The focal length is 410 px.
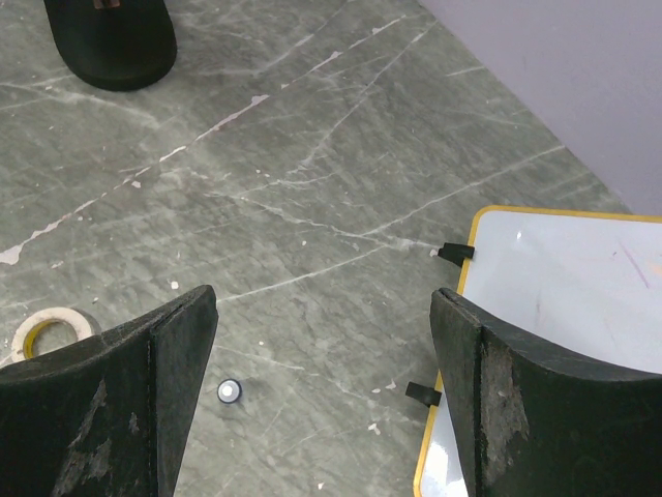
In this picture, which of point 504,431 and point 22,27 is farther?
point 22,27

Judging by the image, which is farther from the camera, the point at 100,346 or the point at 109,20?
the point at 109,20

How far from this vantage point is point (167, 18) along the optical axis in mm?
458

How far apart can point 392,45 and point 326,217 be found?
0.865 feet

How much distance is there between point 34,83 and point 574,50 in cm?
58.5

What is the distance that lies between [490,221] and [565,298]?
0.106 metres

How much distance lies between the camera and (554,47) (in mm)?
467

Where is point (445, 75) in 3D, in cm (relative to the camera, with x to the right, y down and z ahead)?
(13.9, -22.2, 52.7)

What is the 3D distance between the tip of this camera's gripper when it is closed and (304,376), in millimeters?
253

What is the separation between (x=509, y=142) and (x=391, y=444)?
15.04 inches

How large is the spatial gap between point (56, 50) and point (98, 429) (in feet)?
1.670

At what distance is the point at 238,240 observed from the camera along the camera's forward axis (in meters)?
0.407

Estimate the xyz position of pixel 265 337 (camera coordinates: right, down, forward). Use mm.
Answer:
(-69, 86, 383)

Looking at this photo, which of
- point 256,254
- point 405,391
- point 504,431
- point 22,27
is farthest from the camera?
point 22,27

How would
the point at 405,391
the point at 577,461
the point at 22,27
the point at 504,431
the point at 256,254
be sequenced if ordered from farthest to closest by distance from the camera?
the point at 22,27 → the point at 256,254 → the point at 405,391 → the point at 504,431 → the point at 577,461

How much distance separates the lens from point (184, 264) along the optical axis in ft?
1.278

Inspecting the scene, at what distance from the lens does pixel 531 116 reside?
21.00 inches

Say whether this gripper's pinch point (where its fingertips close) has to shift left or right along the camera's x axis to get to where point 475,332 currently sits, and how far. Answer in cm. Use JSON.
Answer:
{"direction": "right", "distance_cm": 3.9}

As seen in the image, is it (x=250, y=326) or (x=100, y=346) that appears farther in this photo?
(x=250, y=326)

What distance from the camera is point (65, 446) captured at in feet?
0.215

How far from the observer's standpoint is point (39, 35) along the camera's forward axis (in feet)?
1.435

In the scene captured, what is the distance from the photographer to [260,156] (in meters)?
0.441

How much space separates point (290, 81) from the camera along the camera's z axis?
1.573 feet

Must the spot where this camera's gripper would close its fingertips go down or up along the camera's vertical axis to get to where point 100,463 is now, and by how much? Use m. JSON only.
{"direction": "down", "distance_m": 0.024}

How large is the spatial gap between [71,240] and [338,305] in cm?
25.9

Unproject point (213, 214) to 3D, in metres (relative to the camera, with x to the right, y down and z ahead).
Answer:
(-0.126, -0.031, 0.411)

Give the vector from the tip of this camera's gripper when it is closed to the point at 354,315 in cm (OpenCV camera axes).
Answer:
(1.8, 5.2, 25.6)
